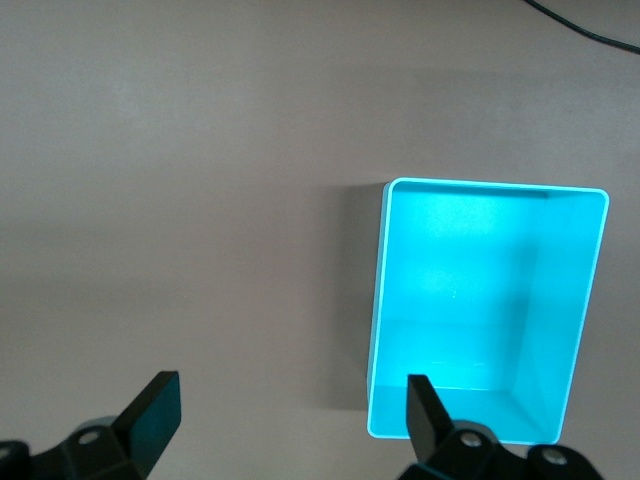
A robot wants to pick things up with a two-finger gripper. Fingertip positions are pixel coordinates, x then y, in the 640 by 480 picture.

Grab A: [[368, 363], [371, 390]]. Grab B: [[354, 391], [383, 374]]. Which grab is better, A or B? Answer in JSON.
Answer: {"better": "B", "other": "too_narrow"}

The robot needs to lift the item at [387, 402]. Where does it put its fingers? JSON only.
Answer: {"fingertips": [[358, 380], [382, 373]]}

